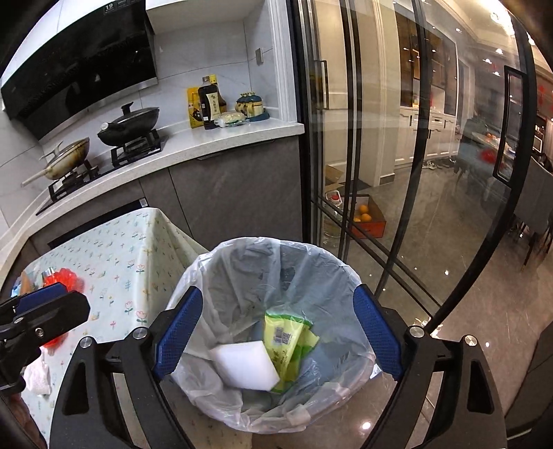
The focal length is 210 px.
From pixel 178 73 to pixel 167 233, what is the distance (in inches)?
39.72

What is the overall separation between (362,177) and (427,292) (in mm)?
418

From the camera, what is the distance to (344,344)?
0.885 ft

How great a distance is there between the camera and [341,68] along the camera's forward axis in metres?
0.515

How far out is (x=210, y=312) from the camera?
1.005 feet

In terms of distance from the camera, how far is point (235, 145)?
70.2cm

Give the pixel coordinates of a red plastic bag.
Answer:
[67, 278]

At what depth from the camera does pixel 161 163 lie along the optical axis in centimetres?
62.5

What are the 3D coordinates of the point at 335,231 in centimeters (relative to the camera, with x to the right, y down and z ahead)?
(24.9, -0.1, 90.9)

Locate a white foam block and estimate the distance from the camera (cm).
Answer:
(244,364), 24.9 cm

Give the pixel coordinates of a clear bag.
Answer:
[277,263]

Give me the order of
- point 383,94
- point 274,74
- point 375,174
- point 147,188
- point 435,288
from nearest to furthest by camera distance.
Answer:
point 383,94 < point 435,288 < point 375,174 < point 147,188 < point 274,74

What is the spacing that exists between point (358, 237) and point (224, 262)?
0.594 metres

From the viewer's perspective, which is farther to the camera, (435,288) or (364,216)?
(364,216)

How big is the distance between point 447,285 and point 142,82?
1.531m

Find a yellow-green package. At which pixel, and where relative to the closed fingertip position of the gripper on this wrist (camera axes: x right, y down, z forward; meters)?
(287, 342), offset (0.015, 0.158, 0.214)

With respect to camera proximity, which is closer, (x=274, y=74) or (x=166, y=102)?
(x=274, y=74)

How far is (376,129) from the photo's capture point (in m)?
0.504

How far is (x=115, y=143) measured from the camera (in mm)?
683

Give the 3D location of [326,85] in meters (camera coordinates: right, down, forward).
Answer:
(0.182, -0.552, 0.651)

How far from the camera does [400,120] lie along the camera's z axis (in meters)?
0.410
